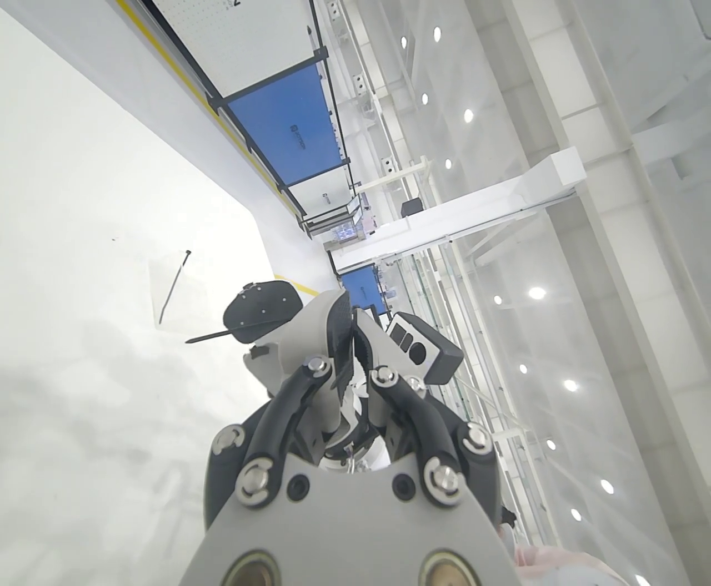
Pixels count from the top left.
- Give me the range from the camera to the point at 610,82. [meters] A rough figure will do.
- around 2.40 meters
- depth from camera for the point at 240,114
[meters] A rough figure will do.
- around 1.63 meters
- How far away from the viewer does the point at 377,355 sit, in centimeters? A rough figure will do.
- around 10 centimeters
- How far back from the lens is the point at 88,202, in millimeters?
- around 255 millimeters
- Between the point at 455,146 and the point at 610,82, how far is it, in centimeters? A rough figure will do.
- around 161 centimeters
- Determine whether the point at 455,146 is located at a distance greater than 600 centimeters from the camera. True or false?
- false
